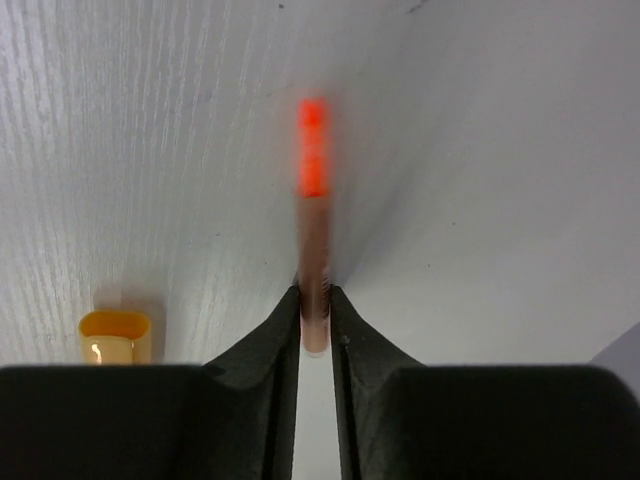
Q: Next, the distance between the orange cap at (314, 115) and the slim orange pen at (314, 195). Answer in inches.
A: around 1.0in
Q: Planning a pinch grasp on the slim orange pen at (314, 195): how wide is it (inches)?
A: around 0.4in
